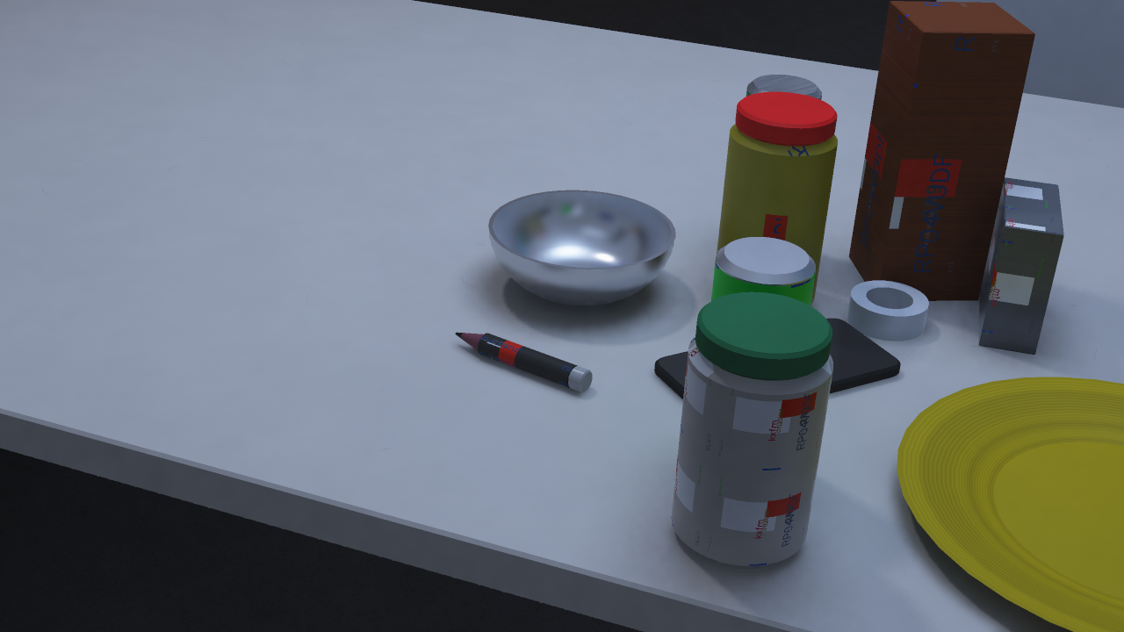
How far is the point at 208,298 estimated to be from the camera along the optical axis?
3.064 ft

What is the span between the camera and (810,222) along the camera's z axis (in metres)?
0.909

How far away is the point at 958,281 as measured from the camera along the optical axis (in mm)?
971

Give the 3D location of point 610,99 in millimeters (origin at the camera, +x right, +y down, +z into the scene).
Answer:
(47, -210, 1324)

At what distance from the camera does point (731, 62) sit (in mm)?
1441

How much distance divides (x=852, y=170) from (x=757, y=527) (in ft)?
1.894

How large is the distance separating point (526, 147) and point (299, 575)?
68.1cm

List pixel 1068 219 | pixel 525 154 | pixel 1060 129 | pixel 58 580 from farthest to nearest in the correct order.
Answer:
pixel 58 580, pixel 1060 129, pixel 525 154, pixel 1068 219

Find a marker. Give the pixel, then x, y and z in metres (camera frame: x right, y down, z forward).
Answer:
(529, 360), at (-0.020, 0.028, 0.856)

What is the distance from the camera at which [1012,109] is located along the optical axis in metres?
0.910

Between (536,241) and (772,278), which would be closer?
(772,278)

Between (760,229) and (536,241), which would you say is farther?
(536,241)

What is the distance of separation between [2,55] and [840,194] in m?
0.837

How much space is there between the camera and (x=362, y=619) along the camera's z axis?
1560 mm

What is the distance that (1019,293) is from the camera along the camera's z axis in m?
0.897

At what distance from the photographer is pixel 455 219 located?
1066 mm

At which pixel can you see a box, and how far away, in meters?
(1020, 266), 0.888 meters

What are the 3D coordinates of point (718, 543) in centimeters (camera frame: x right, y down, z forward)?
(8.0, 11.6, 69.3)

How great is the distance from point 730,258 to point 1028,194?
1.032 ft
